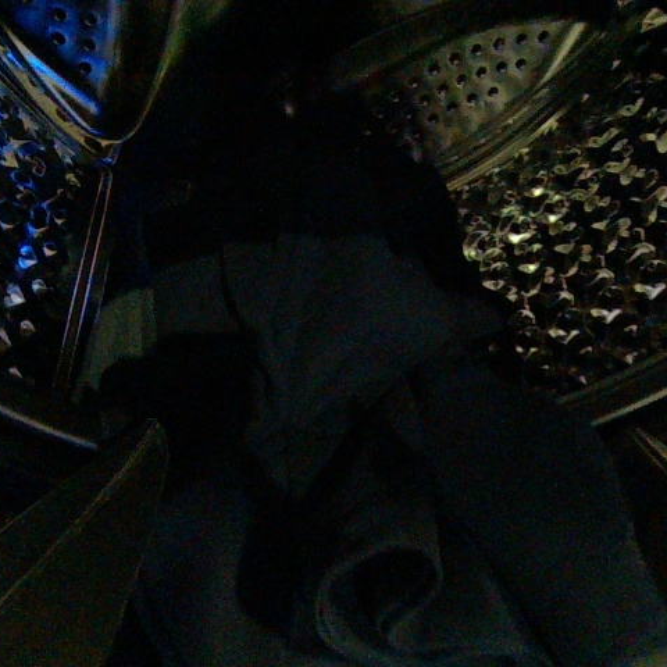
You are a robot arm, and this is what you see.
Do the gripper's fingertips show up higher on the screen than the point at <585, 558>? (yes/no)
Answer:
Yes.
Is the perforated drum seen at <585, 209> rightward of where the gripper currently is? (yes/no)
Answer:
Yes.
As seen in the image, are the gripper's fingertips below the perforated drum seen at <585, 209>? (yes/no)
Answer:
Yes.
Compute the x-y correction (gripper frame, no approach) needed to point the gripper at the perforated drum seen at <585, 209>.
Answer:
Right: 18 centimetres, then down: 6 centimetres.
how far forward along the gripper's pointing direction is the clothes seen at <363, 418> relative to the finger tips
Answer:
12 centimetres.
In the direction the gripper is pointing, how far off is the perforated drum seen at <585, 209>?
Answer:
34 centimetres.
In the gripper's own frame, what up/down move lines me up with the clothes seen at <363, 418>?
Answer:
Down: 9 centimetres.
